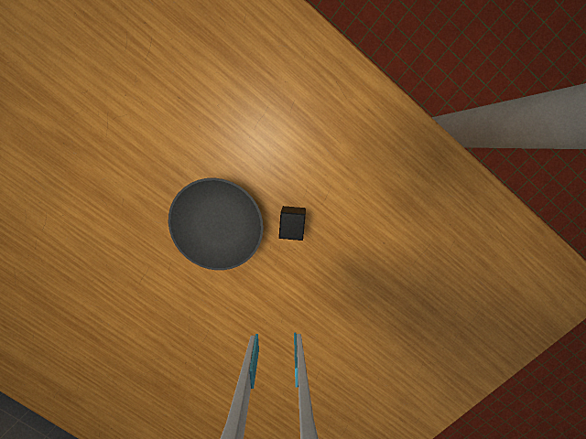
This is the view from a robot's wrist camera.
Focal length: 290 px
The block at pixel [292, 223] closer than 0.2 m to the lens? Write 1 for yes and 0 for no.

0

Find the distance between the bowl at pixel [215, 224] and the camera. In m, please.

0.400 m

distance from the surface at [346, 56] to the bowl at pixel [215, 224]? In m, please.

0.269 m

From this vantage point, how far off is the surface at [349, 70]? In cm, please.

34.9 cm

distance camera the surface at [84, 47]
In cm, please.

35.5 cm

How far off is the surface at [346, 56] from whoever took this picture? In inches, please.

13.6 in

